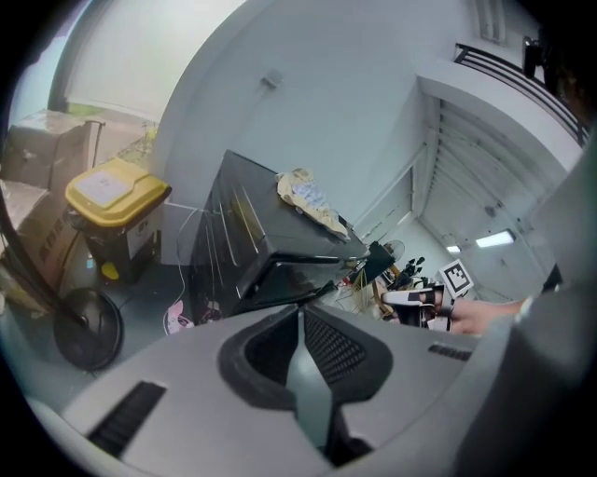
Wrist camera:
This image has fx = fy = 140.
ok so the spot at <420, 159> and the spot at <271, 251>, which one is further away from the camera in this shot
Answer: the spot at <420, 159>
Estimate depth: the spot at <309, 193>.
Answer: roughly 16.5 in
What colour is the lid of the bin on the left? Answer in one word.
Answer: Yellow
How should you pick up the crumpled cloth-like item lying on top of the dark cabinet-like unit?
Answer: Pinch a raised fold and lift.
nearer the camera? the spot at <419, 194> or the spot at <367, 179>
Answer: the spot at <367, 179>
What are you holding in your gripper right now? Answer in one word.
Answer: Nothing
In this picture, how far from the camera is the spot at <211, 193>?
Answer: roughly 19.8 in
